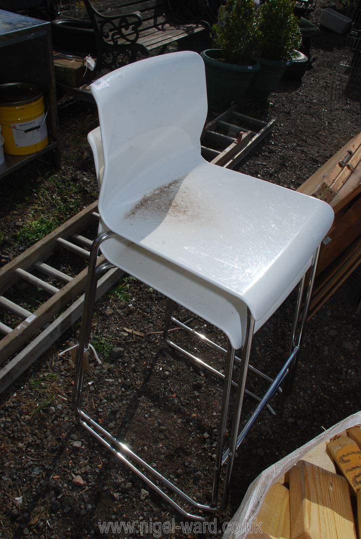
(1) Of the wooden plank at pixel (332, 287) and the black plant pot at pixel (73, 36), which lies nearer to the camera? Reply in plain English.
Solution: Should be the wooden plank.
